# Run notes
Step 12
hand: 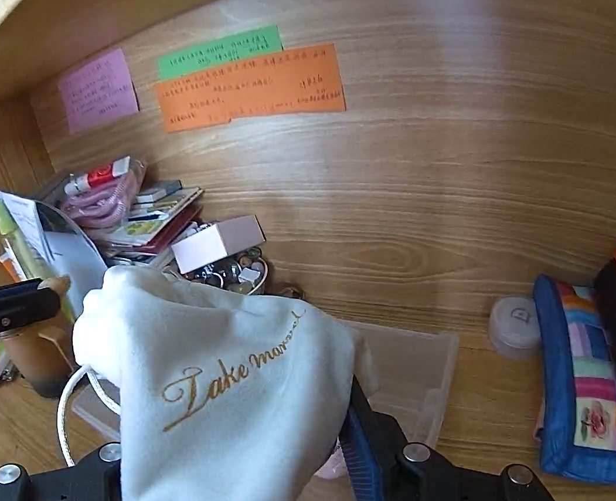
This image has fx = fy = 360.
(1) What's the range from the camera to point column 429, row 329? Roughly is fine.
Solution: 356mm.
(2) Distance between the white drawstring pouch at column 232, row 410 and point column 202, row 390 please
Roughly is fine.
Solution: 9mm.
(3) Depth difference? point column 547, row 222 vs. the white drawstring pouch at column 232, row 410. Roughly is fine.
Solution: 206mm.
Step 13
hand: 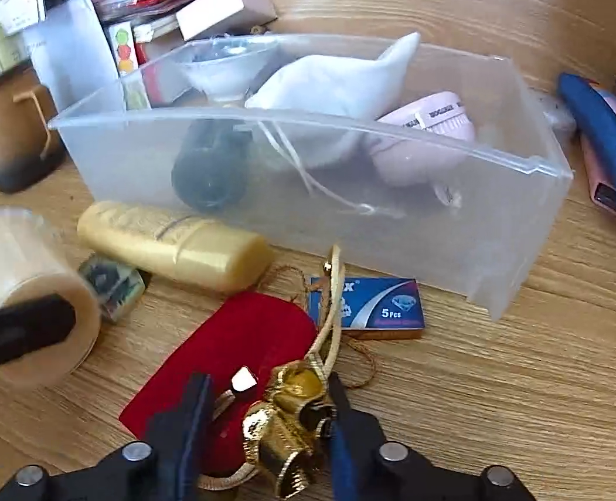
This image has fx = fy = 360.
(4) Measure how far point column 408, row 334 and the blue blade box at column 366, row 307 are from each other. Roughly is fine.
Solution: 20mm.
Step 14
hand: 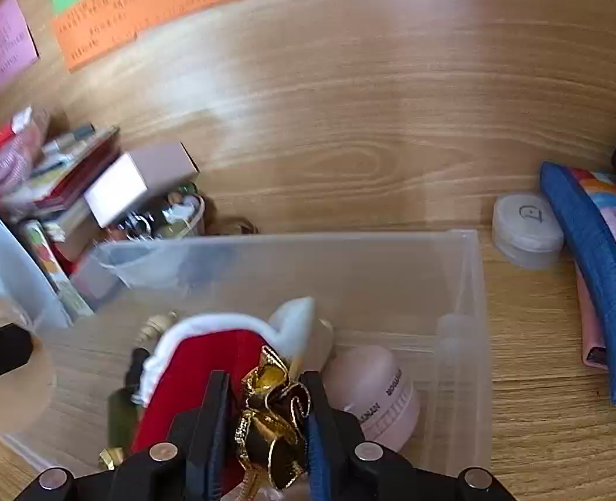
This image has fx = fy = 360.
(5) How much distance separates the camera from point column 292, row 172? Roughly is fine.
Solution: 307mm.
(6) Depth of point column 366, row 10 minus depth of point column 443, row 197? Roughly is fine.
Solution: -77mm.
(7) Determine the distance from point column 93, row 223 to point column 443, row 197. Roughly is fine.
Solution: 309mm.
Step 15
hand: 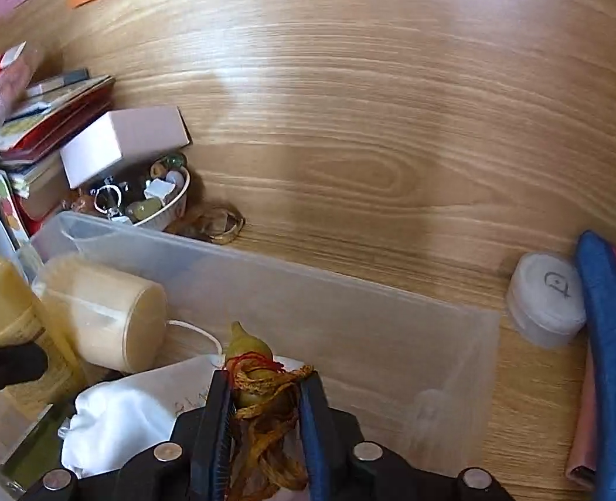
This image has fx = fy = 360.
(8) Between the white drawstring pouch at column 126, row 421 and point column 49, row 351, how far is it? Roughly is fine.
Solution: 74mm.
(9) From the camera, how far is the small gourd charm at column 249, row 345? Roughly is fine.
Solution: 123mm.
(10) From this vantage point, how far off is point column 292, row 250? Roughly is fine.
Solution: 280mm.
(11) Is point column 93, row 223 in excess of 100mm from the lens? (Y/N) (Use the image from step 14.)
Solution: Y.
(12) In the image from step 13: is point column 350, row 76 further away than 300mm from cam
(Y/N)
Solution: N.
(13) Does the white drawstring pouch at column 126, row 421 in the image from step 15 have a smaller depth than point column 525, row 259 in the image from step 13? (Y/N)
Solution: Y.
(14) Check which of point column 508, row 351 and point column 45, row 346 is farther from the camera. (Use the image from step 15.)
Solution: Point column 508, row 351.
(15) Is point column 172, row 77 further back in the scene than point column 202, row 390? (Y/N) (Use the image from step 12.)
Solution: Y.
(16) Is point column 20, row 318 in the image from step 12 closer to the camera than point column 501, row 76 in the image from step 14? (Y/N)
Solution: Y.
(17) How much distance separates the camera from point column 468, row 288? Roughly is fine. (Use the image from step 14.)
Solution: 164mm.
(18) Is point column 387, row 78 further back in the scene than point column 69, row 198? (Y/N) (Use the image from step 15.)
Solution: N.
